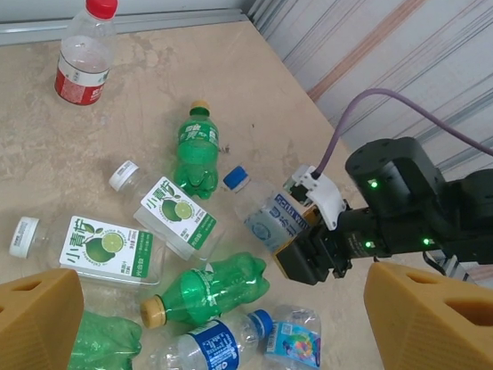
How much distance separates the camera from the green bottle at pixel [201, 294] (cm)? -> about 38.2 centimetres
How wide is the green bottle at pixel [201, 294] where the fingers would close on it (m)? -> about 0.054 metres
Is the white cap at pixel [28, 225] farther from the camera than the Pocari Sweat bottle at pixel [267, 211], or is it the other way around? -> the Pocari Sweat bottle
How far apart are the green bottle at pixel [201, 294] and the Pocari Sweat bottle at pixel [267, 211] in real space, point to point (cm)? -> about 13.6 centimetres
